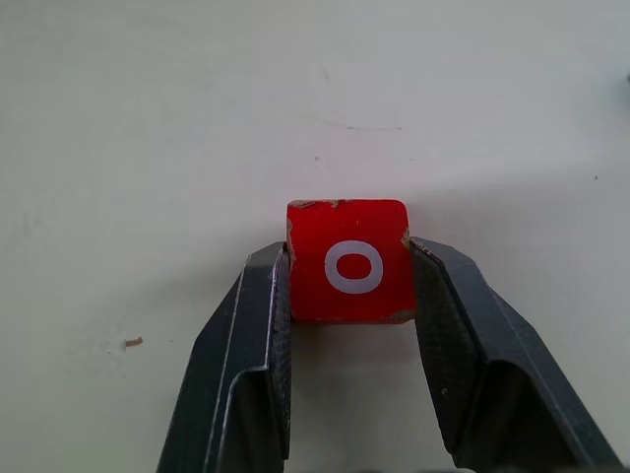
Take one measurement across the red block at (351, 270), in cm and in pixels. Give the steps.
Real span ≈ 3.1 cm
Edges: (351, 200), (351, 322)
Span in pixels = 322 − 200 = 122 px
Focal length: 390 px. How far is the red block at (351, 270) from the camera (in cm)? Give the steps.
Distance = focal length × real span / span in pixels = 390 × 3.1 / 122 = 9.9 cm
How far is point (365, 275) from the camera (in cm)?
9.5
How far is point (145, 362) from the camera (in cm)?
9.6
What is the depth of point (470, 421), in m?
0.065
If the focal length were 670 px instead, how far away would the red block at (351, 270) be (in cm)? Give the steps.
Distance = focal length × real span / span in pixels = 670 × 3.1 / 122 = 17.0 cm
